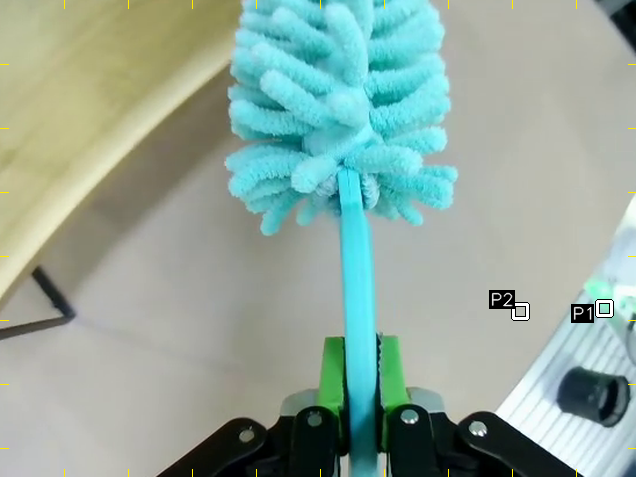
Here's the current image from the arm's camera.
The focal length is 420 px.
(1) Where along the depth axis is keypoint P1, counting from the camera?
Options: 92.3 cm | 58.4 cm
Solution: 58.4 cm
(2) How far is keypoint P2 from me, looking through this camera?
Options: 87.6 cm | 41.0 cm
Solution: 41.0 cm
